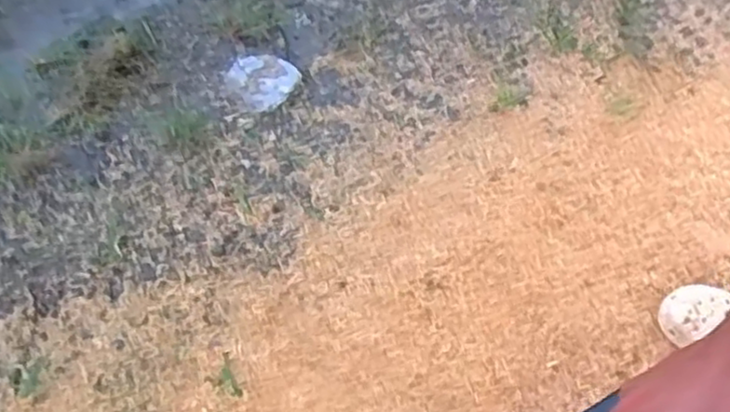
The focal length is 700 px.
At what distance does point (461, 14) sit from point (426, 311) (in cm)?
70.2

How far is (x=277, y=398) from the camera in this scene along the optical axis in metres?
1.055

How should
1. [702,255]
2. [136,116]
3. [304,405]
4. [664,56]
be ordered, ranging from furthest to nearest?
1. [664,56]
2. [136,116]
3. [702,255]
4. [304,405]

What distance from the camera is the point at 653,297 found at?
44.02 inches

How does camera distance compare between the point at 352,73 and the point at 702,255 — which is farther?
the point at 352,73

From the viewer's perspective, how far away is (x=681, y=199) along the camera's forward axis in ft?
4.189

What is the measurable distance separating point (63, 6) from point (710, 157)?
135.7 centimetres

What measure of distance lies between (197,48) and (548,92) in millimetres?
722

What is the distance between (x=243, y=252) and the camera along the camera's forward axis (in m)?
1.184

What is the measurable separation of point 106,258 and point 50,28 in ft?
1.792

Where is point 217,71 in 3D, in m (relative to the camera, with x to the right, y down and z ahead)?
(-0.296, -0.270, 1.391)

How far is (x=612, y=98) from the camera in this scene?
4.657 ft

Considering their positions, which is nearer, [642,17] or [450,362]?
[450,362]

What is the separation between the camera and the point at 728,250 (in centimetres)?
117.1

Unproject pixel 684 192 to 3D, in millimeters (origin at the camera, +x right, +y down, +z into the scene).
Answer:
(598, -25, 1292)

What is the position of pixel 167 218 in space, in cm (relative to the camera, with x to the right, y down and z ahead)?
(-34.2, 2.1, 120.8)

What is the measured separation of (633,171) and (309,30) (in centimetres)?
71.3

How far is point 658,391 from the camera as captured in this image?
447 mm

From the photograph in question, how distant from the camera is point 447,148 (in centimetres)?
131.2

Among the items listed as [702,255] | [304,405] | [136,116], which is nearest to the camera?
[304,405]

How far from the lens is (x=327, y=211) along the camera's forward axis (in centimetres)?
123.6

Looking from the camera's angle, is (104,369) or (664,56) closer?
(104,369)

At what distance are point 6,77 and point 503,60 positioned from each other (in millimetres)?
986
